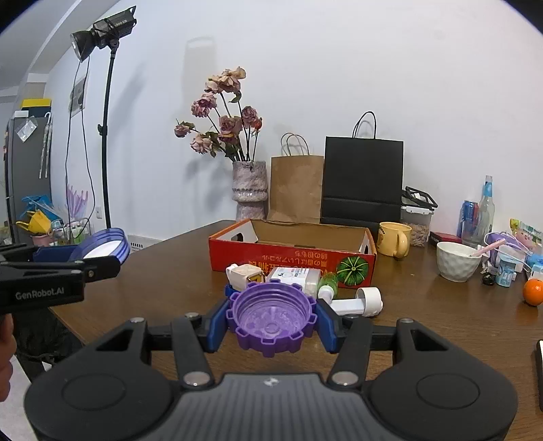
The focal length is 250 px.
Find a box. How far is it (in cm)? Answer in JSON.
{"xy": [345, 241], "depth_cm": 65.6}
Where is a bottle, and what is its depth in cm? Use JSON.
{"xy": [329, 281], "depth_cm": 38.2}
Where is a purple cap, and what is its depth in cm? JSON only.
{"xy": [270, 317], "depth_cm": 13.4}
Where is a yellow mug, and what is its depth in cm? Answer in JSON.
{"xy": [394, 236], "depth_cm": 59.6}
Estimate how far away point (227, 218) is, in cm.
107.9
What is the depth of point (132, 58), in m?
1.056
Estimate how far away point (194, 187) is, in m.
1.106
